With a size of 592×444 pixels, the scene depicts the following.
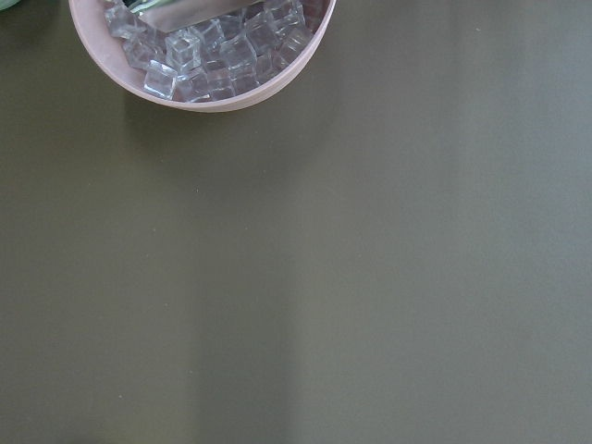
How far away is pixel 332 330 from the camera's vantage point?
1.241 feet

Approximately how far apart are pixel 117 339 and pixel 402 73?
356 mm

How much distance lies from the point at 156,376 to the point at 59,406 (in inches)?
3.95

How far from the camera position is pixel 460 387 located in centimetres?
36.5

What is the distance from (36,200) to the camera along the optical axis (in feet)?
1.35

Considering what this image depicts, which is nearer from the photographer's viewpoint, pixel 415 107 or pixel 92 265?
pixel 415 107

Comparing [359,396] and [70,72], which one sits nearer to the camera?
[359,396]

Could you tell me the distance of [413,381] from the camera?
14.55 inches

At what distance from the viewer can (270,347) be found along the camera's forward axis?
1.257 ft

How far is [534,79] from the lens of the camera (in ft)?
1.21

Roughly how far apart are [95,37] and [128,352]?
272 mm

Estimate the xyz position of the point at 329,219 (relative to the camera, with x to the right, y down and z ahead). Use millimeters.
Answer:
(29, -1, 382)

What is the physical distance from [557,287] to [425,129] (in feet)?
0.57

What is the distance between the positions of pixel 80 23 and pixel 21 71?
0.504 feet

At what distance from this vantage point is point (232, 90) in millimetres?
343

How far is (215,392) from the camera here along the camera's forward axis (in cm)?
38.7

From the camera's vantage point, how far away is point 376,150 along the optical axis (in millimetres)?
380

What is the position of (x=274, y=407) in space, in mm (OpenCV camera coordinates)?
(-20, 167, 381)

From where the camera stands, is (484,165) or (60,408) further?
(60,408)

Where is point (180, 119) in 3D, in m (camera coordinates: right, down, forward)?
(-0.108, -0.094, 0.399)

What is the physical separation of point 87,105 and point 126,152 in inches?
2.38
